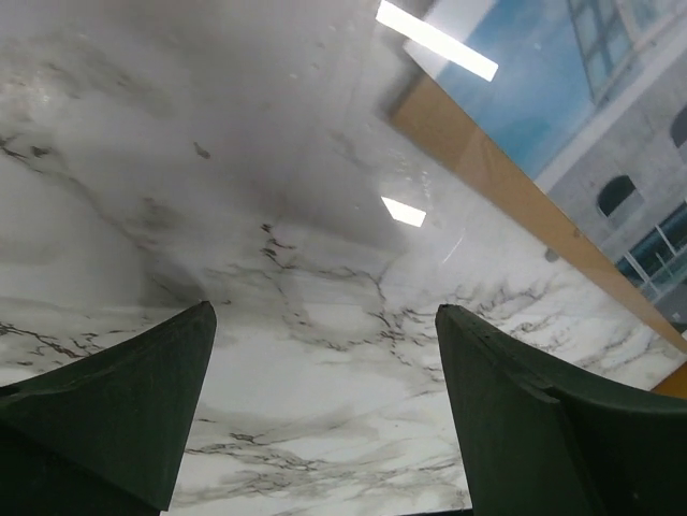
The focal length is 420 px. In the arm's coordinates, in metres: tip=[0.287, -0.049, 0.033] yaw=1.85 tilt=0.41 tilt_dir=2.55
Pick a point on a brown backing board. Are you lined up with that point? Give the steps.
Brown backing board: pixel (430, 118)
Going straight down, the gripper lands at: (314, 283)
Error right in the picture ≈ 0.040 m
Error up in the picture ≈ 0.061 m
Picture right, in the arm's axes = (cos(yaw), sin(yaw)) = (cos(1.85), sin(1.85)) = (-0.276, 0.961)
Picture up, in the arm's axes = (-sin(yaw), cos(yaw)) = (-0.961, -0.276)
Move = error right * picture right + error up * picture up = 0.040 * (-0.276, 0.961) + 0.061 * (-0.961, -0.276) = (-0.070, 0.022) m
Goal = tip + move = (0.287, -0.049) + (-0.070, 0.022) = (0.217, -0.027) m
Length of the move = sqrt((-0.070)^2 + 0.022^2) = 0.073 m
Lined up (within 0.02 m)? 0.073 >= 0.02, so no
